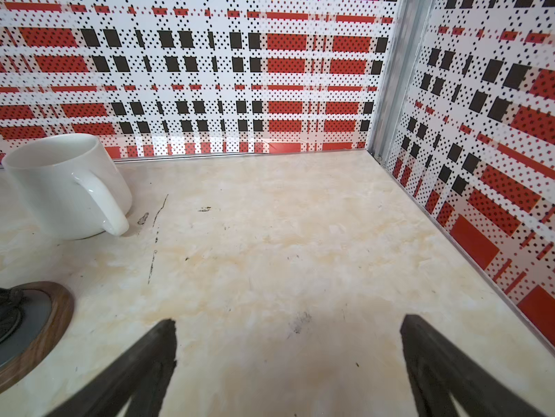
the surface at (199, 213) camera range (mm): 318
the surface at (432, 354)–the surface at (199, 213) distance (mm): 290
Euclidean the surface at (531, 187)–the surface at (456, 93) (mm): 156
